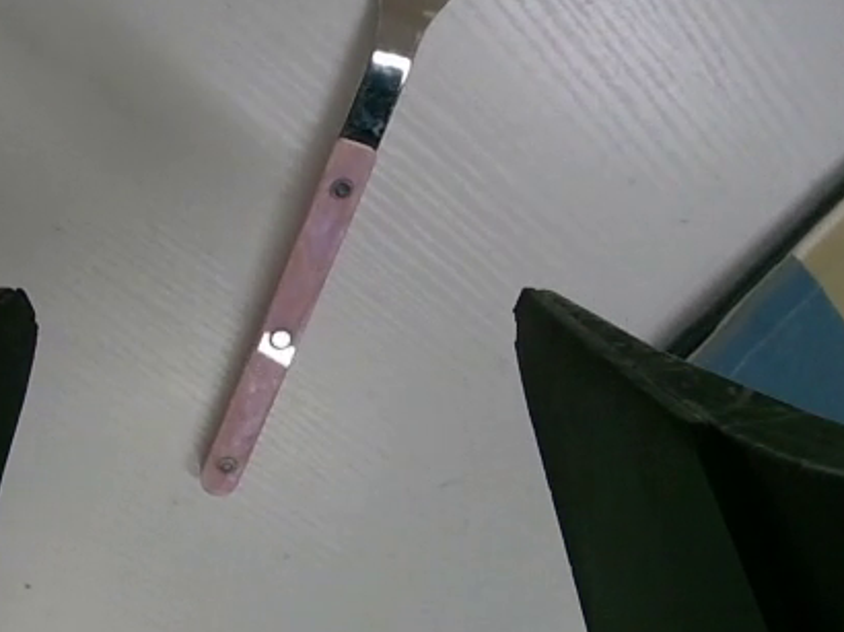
required lateral move for the fork seen at (365, 114): right
the fork seen at (365, 114) forward distance from tips along the gripper's pointing direction (mm): 67
